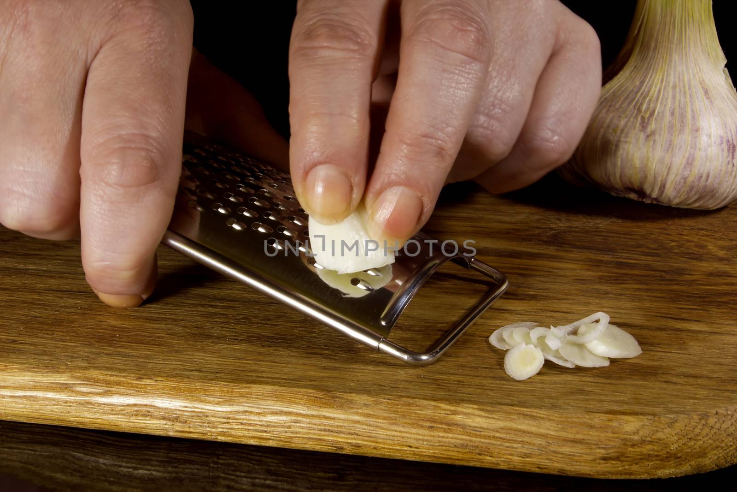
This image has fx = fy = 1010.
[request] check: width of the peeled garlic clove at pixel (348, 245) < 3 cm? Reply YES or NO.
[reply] YES
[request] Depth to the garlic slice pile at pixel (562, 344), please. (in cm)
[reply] That's 22.3 cm.
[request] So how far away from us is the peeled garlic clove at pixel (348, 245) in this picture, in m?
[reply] Maybe 0.217 m.
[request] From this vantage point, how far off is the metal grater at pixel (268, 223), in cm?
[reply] It's roughly 24.4 cm from the lens.
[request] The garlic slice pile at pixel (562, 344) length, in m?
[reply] 0.032 m or so.
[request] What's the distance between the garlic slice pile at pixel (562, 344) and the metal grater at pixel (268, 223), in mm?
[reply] My estimate is 75 mm.
